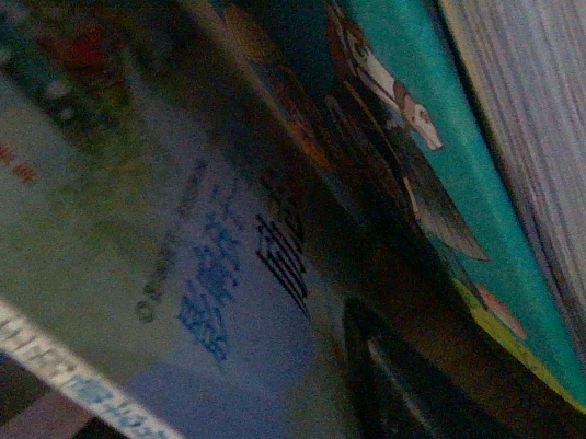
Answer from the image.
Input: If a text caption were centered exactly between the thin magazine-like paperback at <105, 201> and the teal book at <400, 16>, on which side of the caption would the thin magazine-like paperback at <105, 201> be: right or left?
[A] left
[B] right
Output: A
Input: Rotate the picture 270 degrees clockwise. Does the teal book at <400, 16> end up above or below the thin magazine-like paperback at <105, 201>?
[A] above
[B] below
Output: A
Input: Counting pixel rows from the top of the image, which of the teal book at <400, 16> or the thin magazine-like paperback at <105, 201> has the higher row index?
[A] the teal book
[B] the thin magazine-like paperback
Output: B
